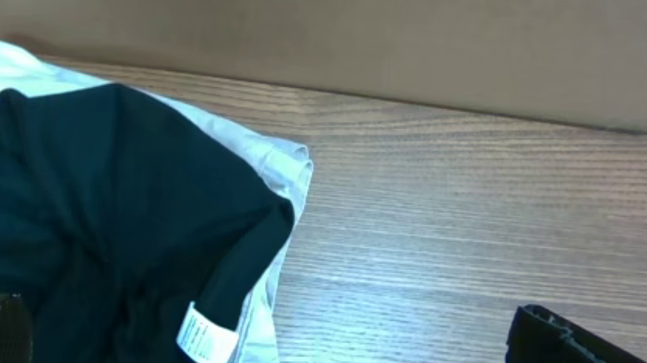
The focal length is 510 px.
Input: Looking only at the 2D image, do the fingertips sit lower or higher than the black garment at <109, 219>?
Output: lower
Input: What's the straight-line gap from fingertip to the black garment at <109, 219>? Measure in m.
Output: 0.234
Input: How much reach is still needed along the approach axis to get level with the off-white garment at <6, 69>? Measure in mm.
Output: 292
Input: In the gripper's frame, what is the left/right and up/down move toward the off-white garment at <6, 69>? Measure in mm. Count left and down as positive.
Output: 199, 42
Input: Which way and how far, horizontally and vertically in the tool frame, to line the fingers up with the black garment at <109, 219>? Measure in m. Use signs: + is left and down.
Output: 0.099, 0.104
